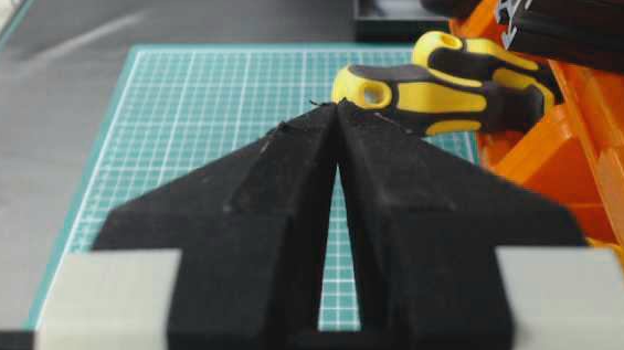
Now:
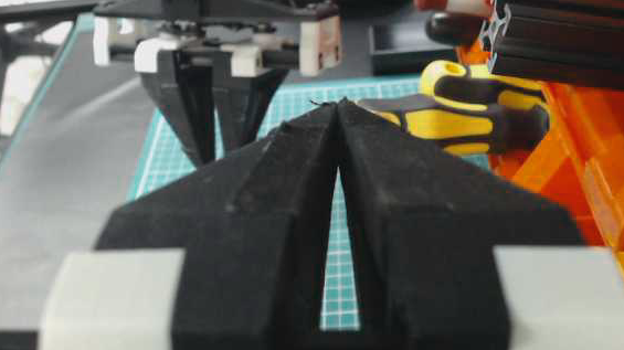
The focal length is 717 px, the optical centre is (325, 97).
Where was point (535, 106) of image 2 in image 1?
[530, 86]
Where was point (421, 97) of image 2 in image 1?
[413, 68]
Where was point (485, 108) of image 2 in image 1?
[479, 85]
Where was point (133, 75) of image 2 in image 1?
[106, 21]
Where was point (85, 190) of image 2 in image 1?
[49, 136]
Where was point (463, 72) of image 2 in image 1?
[459, 45]
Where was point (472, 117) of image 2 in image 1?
[465, 93]
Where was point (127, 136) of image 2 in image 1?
[96, 83]
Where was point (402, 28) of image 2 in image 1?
out of view
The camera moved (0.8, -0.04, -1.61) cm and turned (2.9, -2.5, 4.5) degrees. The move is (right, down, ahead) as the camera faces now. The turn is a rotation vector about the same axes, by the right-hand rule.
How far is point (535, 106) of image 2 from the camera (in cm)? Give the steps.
Same point in image 1: (530, 86)
Lens distortion: small
Corrected for the turn = (530, 86) rotated by (-2.9, 2.5, -4.5) degrees = (564, 105)
Disparity in x = 564 − 535 = 29 px
Pixels from centre = 564 − 325 = 239 px
Depth = (focal length × move right − pixels from centre × move ahead) / disparity = (717 × 0.8 − 239 × (-1.61)) / 29 = (573.6 − (-384.79)) / 29 = 958.39 / 29 = 33.0 cm
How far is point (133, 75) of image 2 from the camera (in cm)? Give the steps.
Same point in image 1: (106, 21)
Lens distortion: small
Corrected for the turn = (106, 21) rotated by (-2.9, 2.5, -4.5) degrees = (137, 74)
Disparity in x = 137 − 133 = 4 px, too small to triangulate
Depth by eye ≈ 67.4 cm
